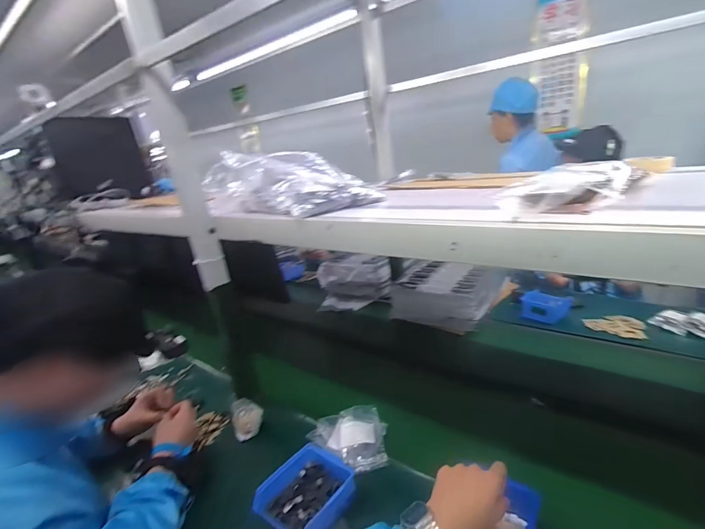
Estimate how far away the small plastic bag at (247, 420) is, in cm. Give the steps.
Opposite edges: (244, 397), (244, 441)
Real size ≈ 9.8 cm
Size in the image = 441 - 397 = 44 px
Focal length ≈ 360 px
Depth = focal length · real size / size in the image = 360 · 9.8 / 44 = 80.2 cm
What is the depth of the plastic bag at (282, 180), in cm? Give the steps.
Opposite edges: (204, 191), (382, 192)
Real size ≈ 36.8 cm
Size in the image = √((382 - 204)² + (192 - 191)²) = 178 px
Depth = focal length · real size / size in the image = 360 · 36.8 / 178 = 74.4 cm
